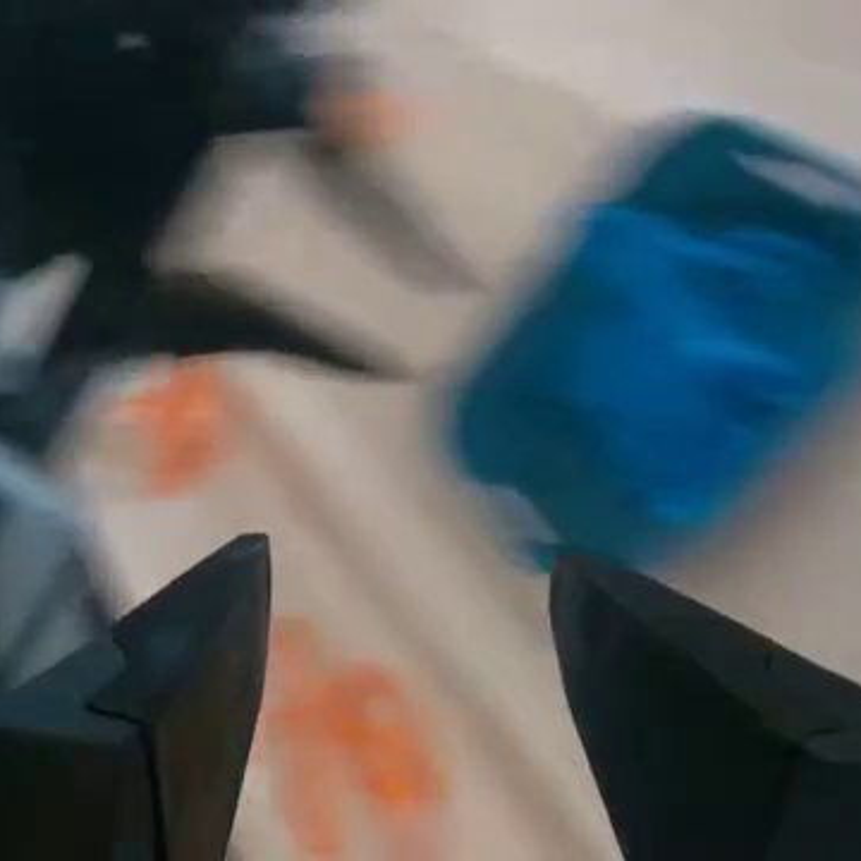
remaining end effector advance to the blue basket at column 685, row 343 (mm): 156
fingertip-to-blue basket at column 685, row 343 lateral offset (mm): 103 to the right
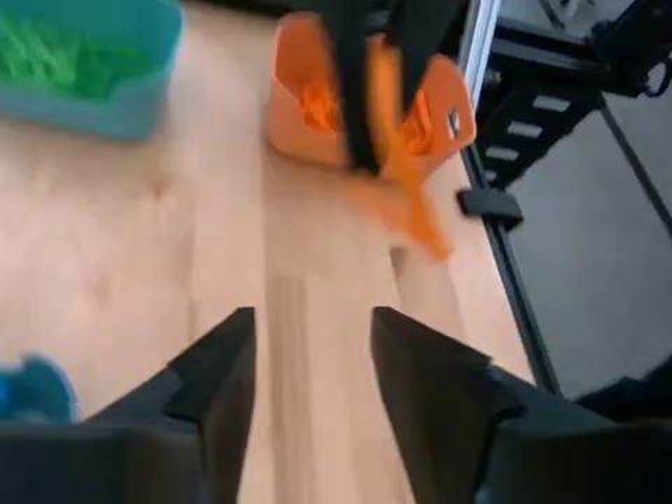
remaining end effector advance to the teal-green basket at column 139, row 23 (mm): 278
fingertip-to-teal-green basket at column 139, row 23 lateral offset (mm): 110 to the left
